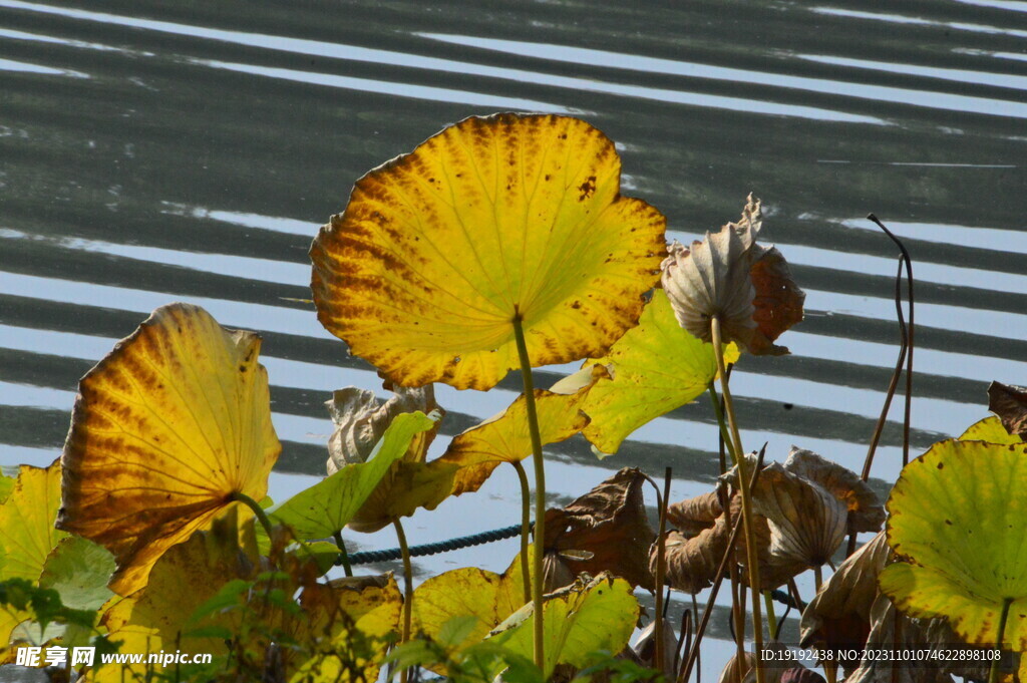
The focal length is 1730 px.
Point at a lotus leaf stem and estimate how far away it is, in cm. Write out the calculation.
Location: (539, 500)
Opposite edges: (520, 315), (545, 670)
Apparent span = √((545 - 520)² + (670 - 315)²) = 356 px
Physical span ≈ 37.9 cm
Distance = focal length · physical span / apparent span = 1730 · 37.9 / 356 = 184.2 cm
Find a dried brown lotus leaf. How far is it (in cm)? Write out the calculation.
Location: (734, 287)
Opposite edges: (673, 244), (787, 328)
Apparent span = √((787 - 673)² + (328 - 244)²) = 142 px
Physical span ≈ 16.1 cm
Distance = focal length · physical span / apparent span = 1730 · 16.1 / 142 = 196.1 cm
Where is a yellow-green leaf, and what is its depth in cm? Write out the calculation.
Location: (488, 253)
Opposite edges: (316, 299), (655, 210)
Apparent span = √((655 - 316)² + (299 - 210)²) = 350 px
Physical span ≈ 39.2 cm
Distance = focal length · physical span / apparent span = 1730 · 39.2 / 350 = 193.8 cm
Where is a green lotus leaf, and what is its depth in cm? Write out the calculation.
Location: (645, 375)
Opposite edges: (584, 430), (692, 336)
Apparent span = √((692 - 584)² + (430 - 336)²) = 143 px
Physical span ≈ 18.6 cm
Distance = focal length · physical span / apparent span = 1730 · 18.6 / 143 = 225.0 cm
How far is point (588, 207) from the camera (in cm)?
192.5
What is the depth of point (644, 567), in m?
2.183
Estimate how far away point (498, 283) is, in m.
1.945
